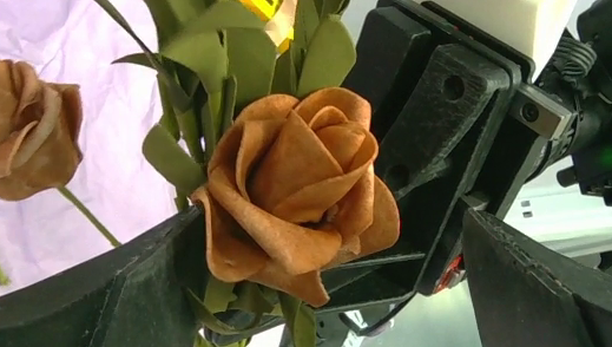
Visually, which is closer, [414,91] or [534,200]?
[414,91]

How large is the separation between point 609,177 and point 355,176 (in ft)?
0.63

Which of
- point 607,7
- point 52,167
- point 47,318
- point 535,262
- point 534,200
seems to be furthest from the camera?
point 534,200

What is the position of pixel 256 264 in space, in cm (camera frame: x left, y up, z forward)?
(1.1, -2.2, 12.4)

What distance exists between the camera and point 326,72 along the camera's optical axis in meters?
0.14

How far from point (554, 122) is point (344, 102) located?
2.62 inches

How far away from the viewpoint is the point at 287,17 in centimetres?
57.6

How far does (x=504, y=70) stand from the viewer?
146 mm

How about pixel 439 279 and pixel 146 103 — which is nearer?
pixel 439 279

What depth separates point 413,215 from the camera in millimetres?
185

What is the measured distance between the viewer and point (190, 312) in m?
0.13

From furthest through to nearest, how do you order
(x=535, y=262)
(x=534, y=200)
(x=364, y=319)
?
(x=364, y=319), (x=534, y=200), (x=535, y=262)

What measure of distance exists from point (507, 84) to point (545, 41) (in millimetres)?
22

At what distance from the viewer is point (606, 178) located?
250mm

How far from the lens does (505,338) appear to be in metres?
0.11

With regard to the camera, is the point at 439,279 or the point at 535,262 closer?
the point at 535,262

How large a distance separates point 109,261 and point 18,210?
0.932 feet

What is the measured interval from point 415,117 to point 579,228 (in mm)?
355

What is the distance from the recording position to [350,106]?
12.9cm

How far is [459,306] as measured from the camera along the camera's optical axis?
0.76m

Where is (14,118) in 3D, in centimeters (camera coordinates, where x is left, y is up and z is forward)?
(7.9, 1.5, 14.4)

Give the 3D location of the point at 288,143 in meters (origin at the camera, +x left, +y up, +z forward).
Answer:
(0.004, 0.007, 0.123)

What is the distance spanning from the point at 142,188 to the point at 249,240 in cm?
30.9
